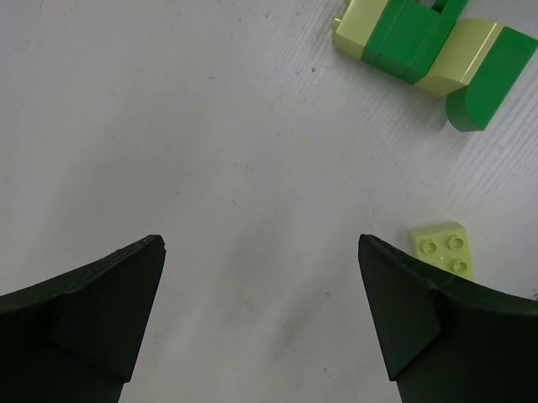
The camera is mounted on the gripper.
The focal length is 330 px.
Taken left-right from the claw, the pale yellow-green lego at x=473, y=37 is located 10.9 centimeters to the right.
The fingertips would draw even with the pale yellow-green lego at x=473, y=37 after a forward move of 9.0 centimeters.
